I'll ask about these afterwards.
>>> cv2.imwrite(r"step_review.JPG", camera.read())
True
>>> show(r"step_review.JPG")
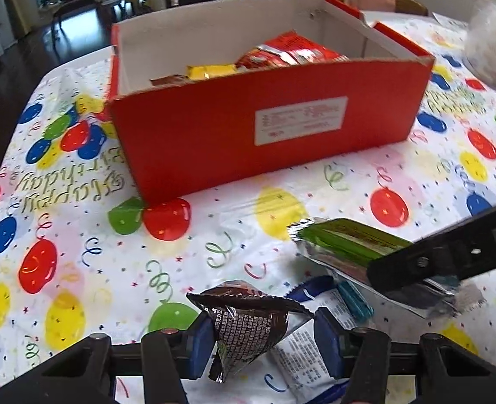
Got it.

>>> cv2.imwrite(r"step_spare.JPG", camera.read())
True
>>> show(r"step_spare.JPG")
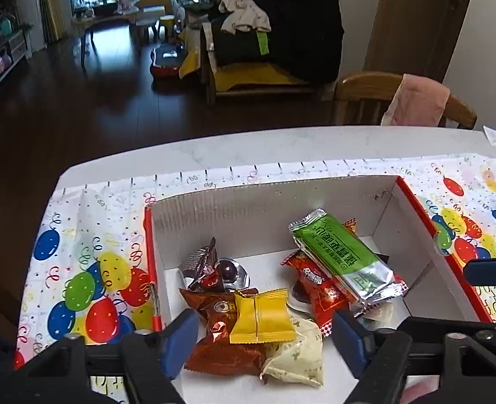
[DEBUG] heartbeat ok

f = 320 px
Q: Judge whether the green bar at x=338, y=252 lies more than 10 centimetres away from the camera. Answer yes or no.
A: Yes
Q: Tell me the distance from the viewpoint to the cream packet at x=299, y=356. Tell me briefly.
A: 25.8 centimetres or so.
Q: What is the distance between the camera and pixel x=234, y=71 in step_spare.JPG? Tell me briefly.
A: Depth: 186.7 centimetres.
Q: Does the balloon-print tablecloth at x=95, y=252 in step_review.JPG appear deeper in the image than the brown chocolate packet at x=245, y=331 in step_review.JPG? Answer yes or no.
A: Yes
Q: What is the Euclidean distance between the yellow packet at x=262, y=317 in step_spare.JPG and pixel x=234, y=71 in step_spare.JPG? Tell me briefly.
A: Best guess: 183.4 centimetres.
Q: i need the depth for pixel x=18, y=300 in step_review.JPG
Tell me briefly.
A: Estimated at 21.8 centimetres.
